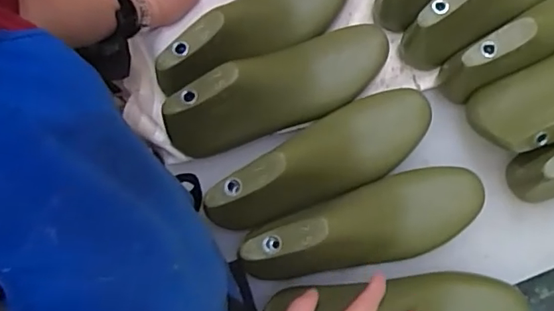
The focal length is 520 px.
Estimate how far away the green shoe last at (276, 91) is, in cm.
52.8
